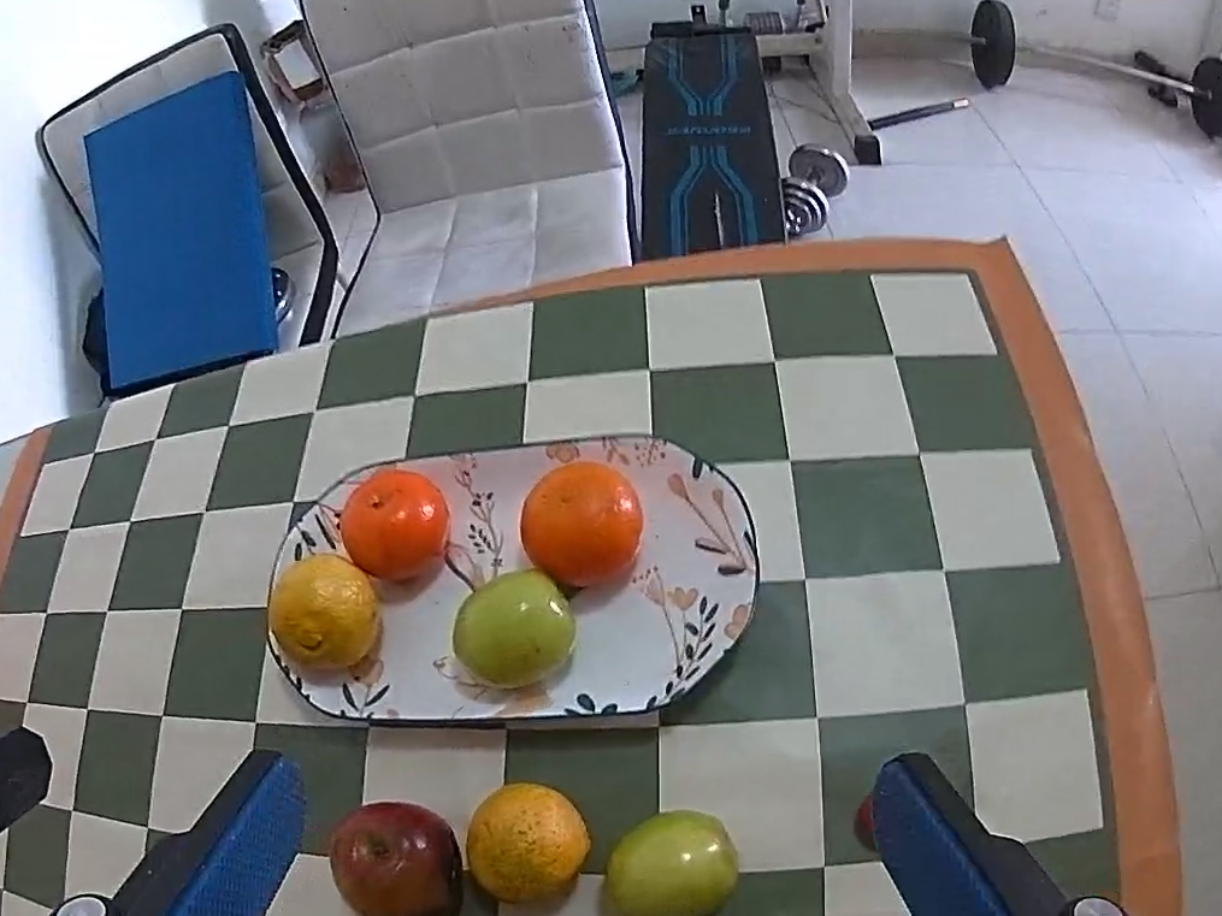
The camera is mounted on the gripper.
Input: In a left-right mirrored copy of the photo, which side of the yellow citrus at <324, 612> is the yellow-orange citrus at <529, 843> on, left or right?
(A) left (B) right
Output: A
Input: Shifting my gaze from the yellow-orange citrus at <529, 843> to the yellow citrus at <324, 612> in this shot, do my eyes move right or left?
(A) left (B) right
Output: A
